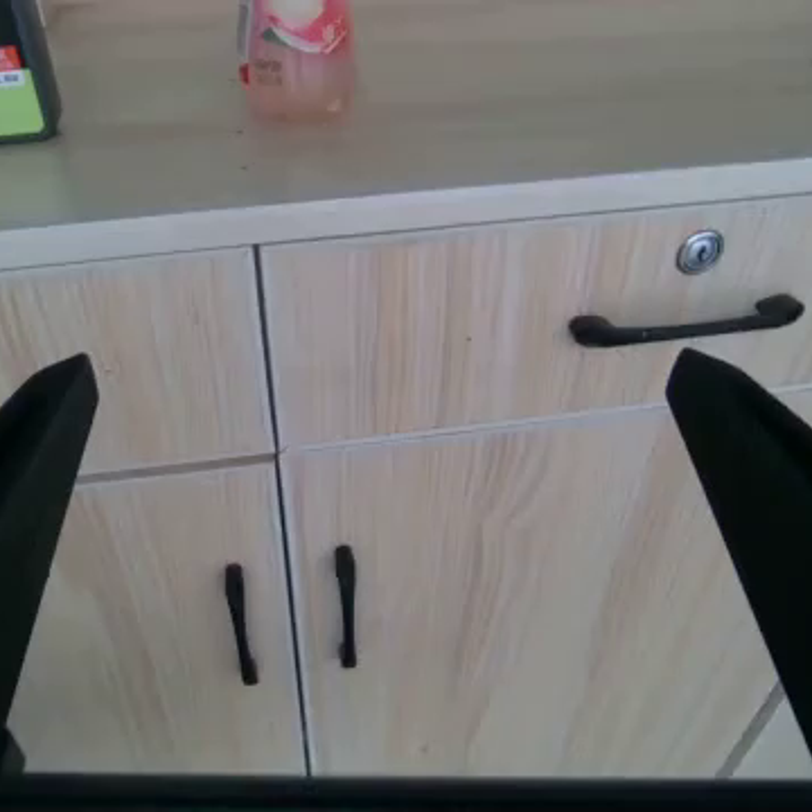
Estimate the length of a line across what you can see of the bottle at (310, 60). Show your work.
Actual size ≈ 5.9 cm
Opposite edges: (242, 60), (352, 60)
Apparent size = 352 − 242 = 110 px
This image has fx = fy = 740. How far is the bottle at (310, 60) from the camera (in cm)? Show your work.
Depth = focal length × actual size / apparent size = 740 × 5.9 / 110 = 39.7 cm
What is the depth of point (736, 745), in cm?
80.8
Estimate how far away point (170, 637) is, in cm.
53.2
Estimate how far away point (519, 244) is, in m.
0.356
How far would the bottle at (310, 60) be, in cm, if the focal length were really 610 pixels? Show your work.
Depth = focal length × actual size / apparent size = 610 × 5.9 / 110 = 32.7 cm
